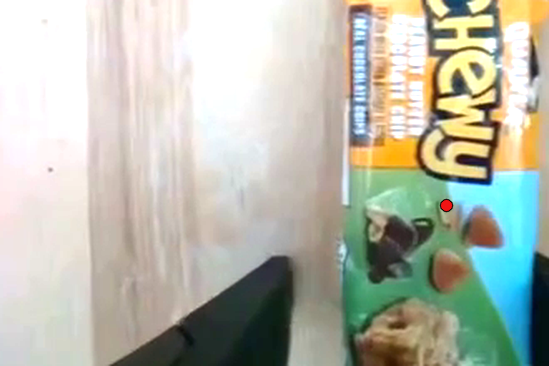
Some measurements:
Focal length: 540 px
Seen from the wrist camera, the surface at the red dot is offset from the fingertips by 0.4 centimetres to the right.
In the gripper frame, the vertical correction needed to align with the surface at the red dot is 2.6 centimetres up.
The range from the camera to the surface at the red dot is 7.6 centimetres.
